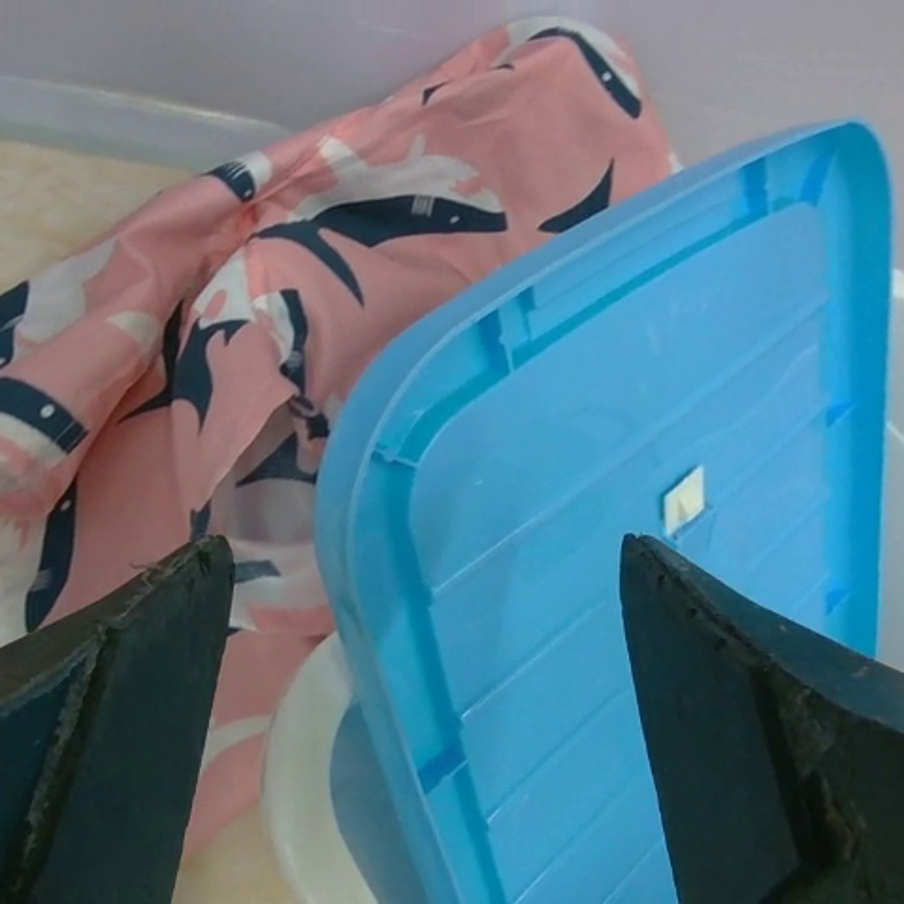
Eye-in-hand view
what's the forward distance to the blue lid at [635, 394] from the fingertips along the approach axis
A: 14.7 cm B: 7.2 cm
B
Which way must you shift to be aligned with the blue lid at [635, 394]: left or right?
A: left B: right
B
